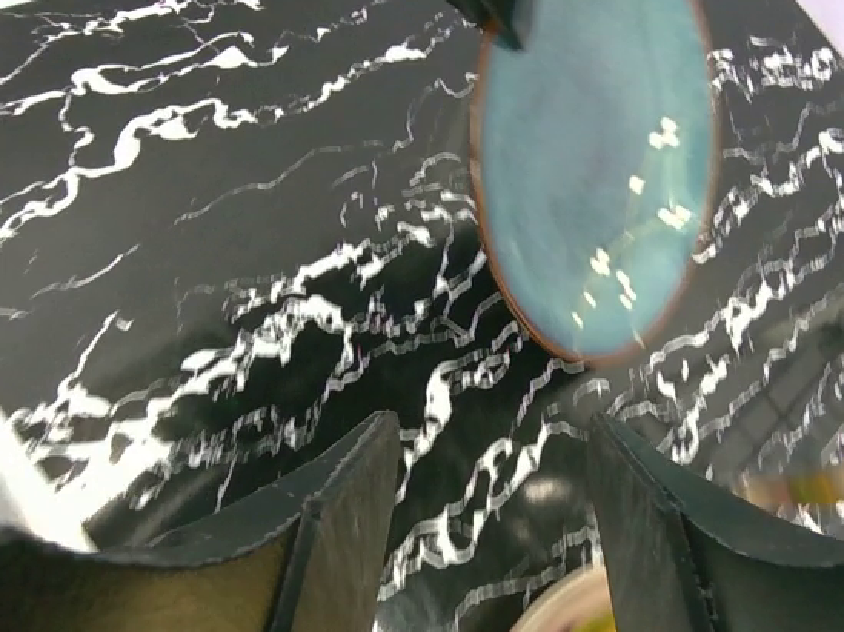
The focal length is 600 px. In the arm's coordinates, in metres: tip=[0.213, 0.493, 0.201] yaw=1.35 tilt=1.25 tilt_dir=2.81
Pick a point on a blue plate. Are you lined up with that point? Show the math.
Blue plate: pixel (595, 126)
Spot straight below the gripper: (387, 509)
Offset right in the picture ≈ 0.072 m
Offset up in the picture ≈ 0.165 m
Picture right, in the arm's axes = (cos(yaw), sin(yaw)) = (cos(1.35), sin(1.35)) = (0.219, 0.976)
Picture up, in the arm's axes = (-sin(yaw), cos(yaw)) = (-0.976, 0.219)
Move = offset right · picture right + offset up · picture up = 0.072 · (0.219, 0.976) + 0.165 · (-0.976, 0.219) = (-0.145, 0.106) m
Goal = tip + move = (0.213, 0.493) + (-0.145, 0.106) = (0.068, 0.599) m
Length of the move = √((-0.145)² + 0.106²) = 0.180 m
Lined up (within 0.02 m)? 0.180 ≥ 0.02, so no
